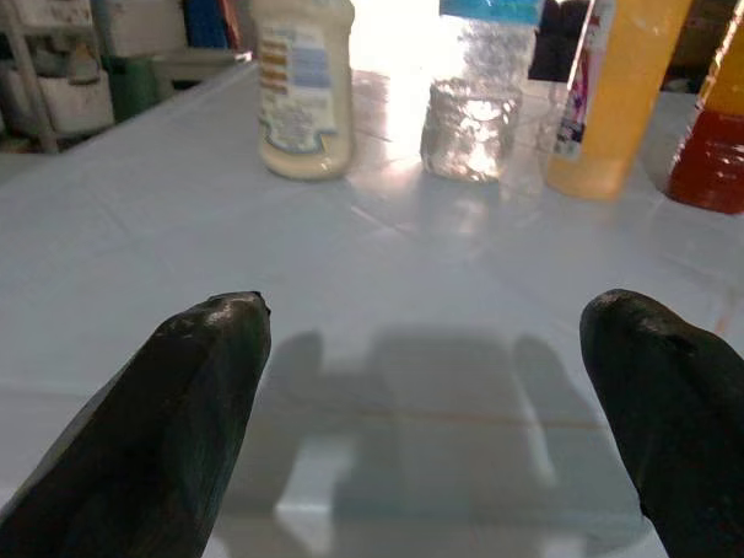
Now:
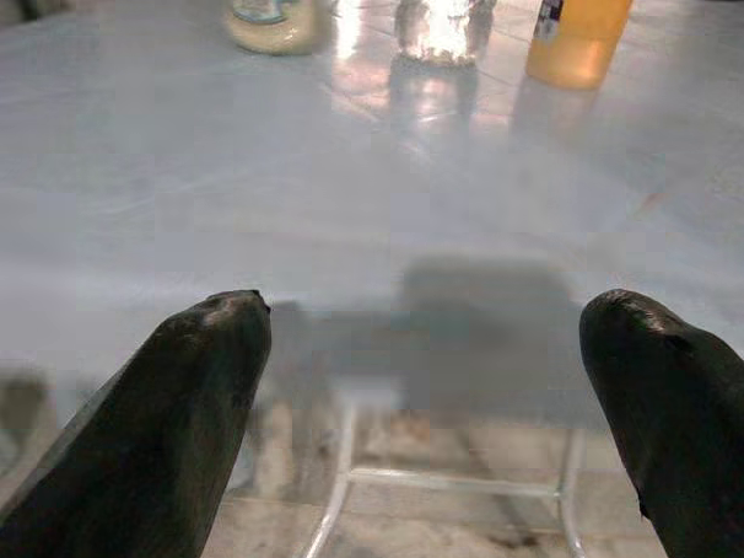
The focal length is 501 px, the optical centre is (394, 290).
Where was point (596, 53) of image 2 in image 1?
[617, 170]
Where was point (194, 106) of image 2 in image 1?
[240, 242]
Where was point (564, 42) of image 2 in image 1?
[587, 161]
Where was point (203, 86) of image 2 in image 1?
[244, 218]
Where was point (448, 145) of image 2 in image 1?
[500, 275]
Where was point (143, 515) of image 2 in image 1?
on the gripper
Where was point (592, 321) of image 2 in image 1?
on the gripper
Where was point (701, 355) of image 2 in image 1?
on the gripper
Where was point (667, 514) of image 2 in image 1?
on the gripper
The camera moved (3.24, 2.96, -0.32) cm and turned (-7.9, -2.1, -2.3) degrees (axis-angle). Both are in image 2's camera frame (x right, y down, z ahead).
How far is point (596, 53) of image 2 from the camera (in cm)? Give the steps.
Match in image 1: (617, 170)
Lens distortion: small
Without the rotation = (617, 170) rotated by (7.9, 2.1, 2.3) degrees = (656, 101)
Disparity in x = 656 - 596 = 60 px
Pixels from centre = 656 - 394 = 262 px
Depth = (focal length × move right - pixels from centre × move ahead) / disparity = (501 × 3.24 - 262 × (-0.32)) / 60 = (1623.24 - (-83.84)) / 60 = 1707.08 / 60 = 28.5 cm
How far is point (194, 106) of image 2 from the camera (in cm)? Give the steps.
Match in image 1: (240, 242)
Lens distortion: small
Without the rotation = (240, 242) rotated by (7.9, 2.1, 2.3) degrees = (260, 166)
Disparity in x = 260 - 194 = 66 px
Pixels from centre = 260 - 394 = -134 px
Depth = (focal length × move right - pixels from centre × move ahead) / disparity = (501 × 3.24 - (-134) × (-0.32)) / 66 = (1623.24 - 42.88) / 66 = 1580.36 / 66 = 23.9 cm
